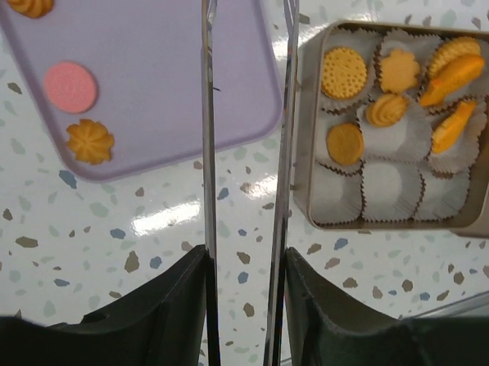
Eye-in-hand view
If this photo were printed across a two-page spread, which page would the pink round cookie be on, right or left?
left

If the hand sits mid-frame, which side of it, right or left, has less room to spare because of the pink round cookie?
left

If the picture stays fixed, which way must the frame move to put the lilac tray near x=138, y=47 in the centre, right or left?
left

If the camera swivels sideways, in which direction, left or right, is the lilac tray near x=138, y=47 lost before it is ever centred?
right

